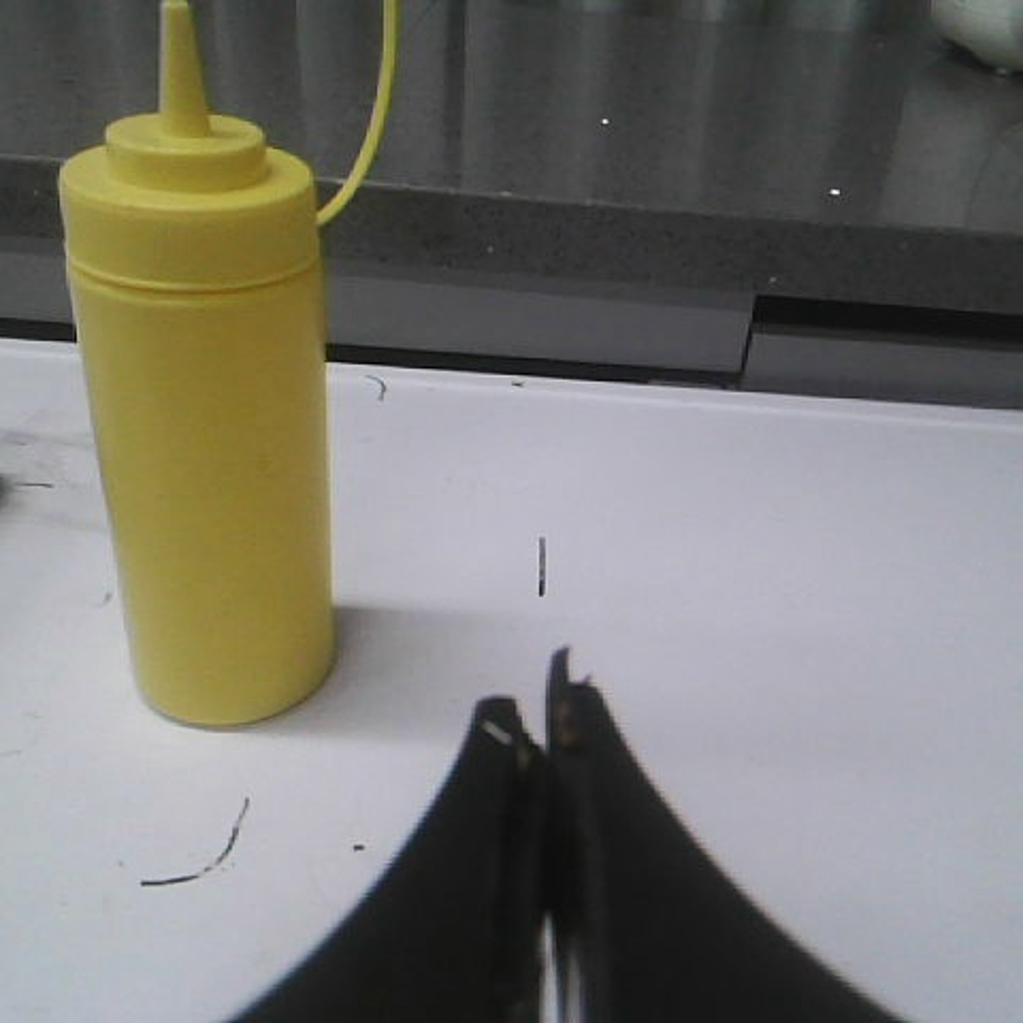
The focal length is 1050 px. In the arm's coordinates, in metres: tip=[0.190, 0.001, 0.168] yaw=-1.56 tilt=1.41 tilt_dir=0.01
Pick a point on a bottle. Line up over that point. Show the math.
Bottle: at (205, 437)
Where the gripper would land: below the picture
Error right in the picture ≈ -0.084 m
Error up in the picture ≈ 0.153 m
Picture right, in the arm's axes = (cos(yaw), sin(yaw)) = (cos(-1.56), sin(-1.56)) = (0.011, -1.000)
Picture up, in the arm's axes = (-sin(yaw), cos(yaw)) = (1.000, 0.011)
Move = error right · picture right + error up · picture up = -0.084 · (0.011, -1.000) + 0.153 · (1.000, 0.011) = (0.152, 0.086) m
New position = tip + move = (0.190, 0.001) + (0.152, 0.086) = (0.342, 0.087) m
Distance to move = √(0.152² + 0.086²) = 0.175 m
Lined up before moving (within 0.02 m)? 0.175 ≥ 0.02, so no
